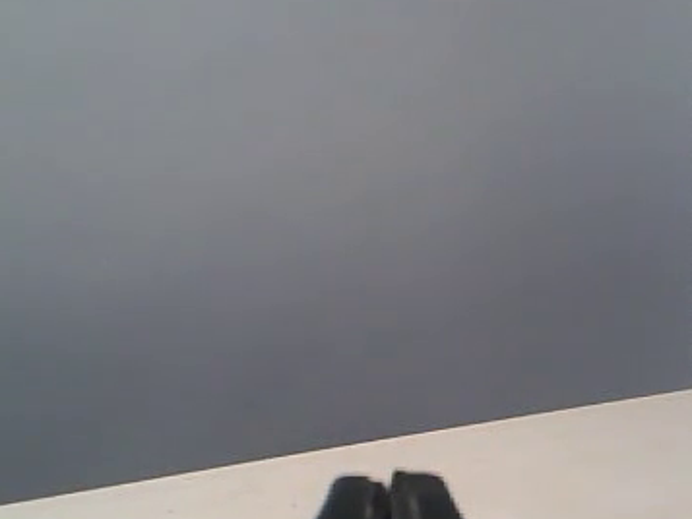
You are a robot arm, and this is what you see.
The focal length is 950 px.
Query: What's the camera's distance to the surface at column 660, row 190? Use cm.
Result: ~95.2 centimeters
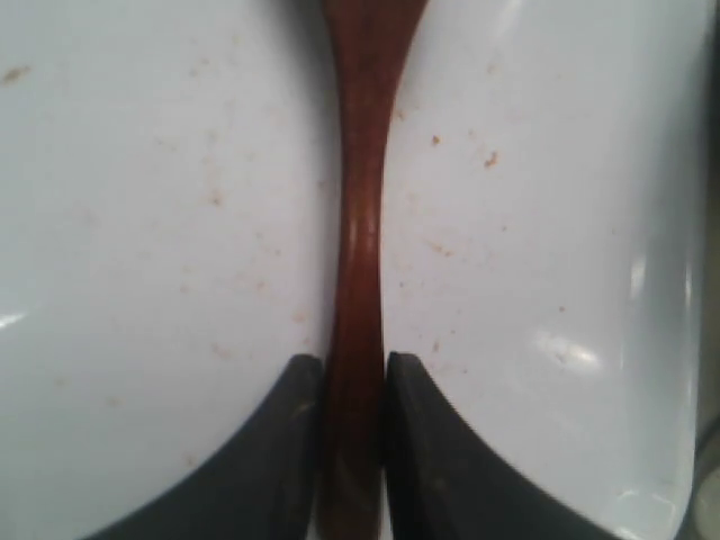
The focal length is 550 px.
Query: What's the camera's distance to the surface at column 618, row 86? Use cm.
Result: ~14.2 centimeters
